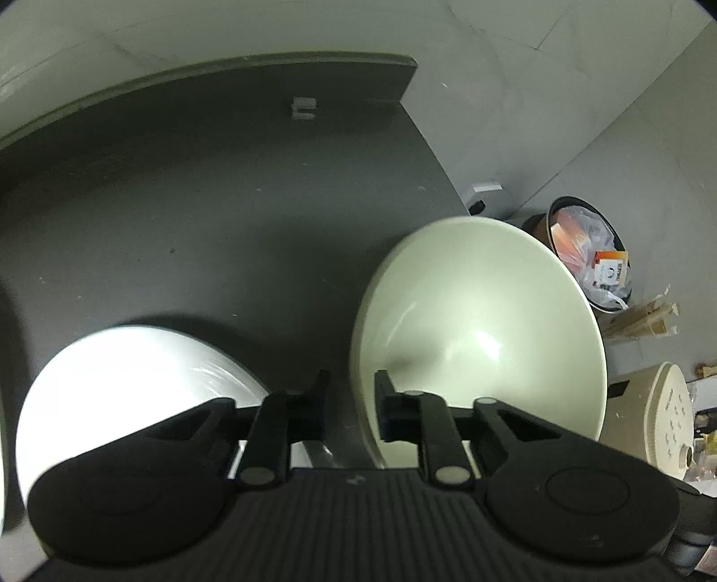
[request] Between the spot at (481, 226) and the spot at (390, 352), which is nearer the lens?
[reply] I'd say the spot at (481, 226).
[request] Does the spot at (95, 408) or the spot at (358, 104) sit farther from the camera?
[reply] Looks like the spot at (358, 104).
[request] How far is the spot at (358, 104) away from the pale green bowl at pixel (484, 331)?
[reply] The distance is about 0.219 m.
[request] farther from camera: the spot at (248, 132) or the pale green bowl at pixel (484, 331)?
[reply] The spot at (248, 132), by depth.
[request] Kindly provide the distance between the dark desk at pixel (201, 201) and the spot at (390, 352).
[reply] Roughly 0.153 m in a straight line.
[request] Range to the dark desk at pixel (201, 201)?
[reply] I'd say 0.196 m.
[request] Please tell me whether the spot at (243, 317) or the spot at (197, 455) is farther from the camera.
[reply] Looks like the spot at (243, 317).
